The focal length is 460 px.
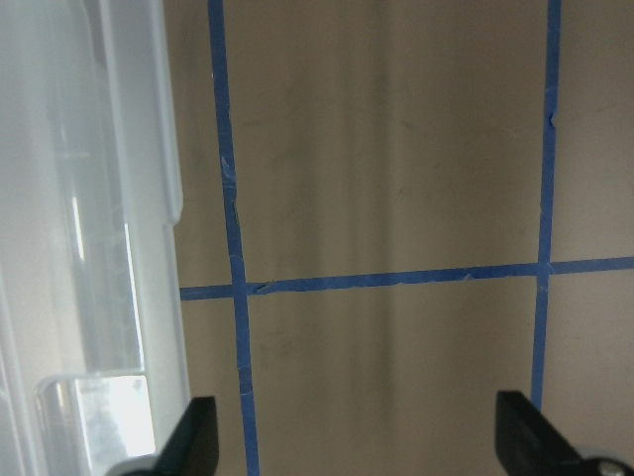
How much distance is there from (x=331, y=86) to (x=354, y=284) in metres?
0.146

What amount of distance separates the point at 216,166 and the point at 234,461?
23.7 centimetres

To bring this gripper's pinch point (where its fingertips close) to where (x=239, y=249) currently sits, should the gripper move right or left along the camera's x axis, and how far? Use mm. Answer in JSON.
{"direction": "left", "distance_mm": 73}

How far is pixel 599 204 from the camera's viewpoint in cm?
35.5

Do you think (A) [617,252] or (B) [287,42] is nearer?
(B) [287,42]

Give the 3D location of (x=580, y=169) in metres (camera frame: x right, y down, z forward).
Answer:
(0.196, -0.050, 0.348)

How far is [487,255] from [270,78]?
20.9 cm

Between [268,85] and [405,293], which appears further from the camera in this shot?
[405,293]

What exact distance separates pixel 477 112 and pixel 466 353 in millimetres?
188

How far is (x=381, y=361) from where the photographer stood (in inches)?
14.37

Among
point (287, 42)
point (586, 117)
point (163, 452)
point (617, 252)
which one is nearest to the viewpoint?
point (163, 452)

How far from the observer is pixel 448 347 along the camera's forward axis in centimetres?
36.8

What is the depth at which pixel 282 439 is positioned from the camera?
371 mm

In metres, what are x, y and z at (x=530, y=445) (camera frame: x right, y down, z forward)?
(0.055, 0.056, 0.121)

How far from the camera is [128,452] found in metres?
0.198

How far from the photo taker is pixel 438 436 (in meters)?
0.382

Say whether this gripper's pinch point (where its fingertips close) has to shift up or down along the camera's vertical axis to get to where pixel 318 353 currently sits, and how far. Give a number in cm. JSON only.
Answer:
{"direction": "down", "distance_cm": 3.3}

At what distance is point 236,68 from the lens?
0.314m

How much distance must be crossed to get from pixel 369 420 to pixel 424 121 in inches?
9.47

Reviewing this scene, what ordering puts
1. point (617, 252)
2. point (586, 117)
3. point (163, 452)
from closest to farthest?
point (163, 452), point (586, 117), point (617, 252)

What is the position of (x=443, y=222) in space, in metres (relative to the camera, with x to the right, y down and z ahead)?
(0.091, -0.009, 0.348)

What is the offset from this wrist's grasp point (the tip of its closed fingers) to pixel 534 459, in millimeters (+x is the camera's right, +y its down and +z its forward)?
(44, -1, -41)

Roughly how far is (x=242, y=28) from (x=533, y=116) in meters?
0.218

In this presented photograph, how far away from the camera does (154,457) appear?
200 mm

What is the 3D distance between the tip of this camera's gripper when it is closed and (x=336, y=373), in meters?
0.210

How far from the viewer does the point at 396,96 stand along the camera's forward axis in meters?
0.327

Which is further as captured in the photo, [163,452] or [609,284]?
[609,284]
